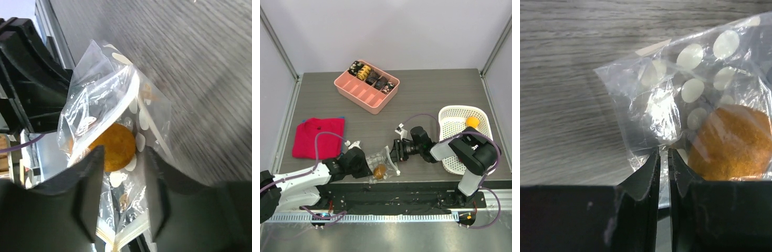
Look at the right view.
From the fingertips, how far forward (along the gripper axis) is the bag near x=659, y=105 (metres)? 0.015 metres.
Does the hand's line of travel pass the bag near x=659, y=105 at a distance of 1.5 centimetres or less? No.
